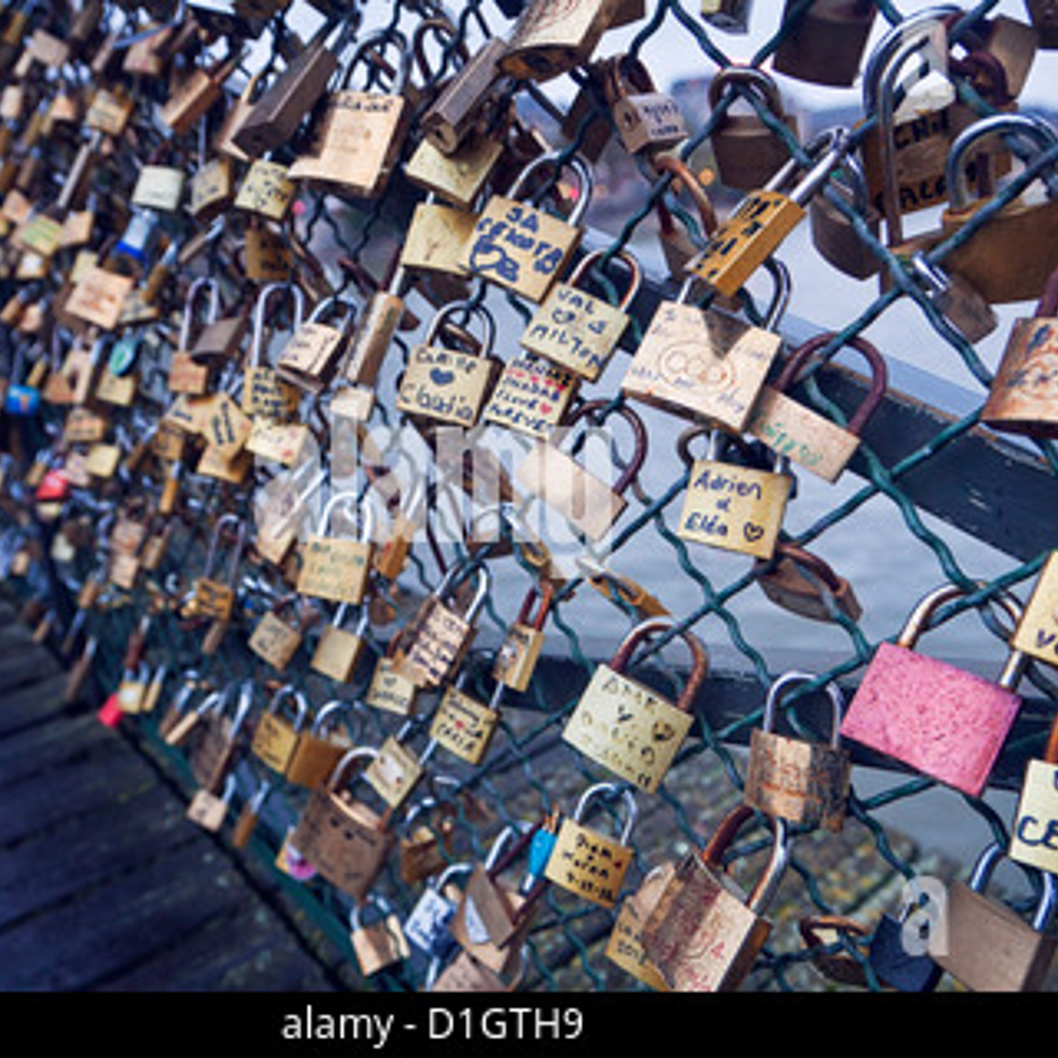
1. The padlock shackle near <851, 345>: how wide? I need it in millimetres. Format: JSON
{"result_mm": 30}
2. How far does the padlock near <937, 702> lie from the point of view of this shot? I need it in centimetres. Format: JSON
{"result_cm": 33.4}
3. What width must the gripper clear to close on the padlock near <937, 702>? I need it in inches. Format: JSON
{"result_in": 2.1}
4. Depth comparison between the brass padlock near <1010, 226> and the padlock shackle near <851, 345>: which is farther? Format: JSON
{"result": "padlock shackle"}
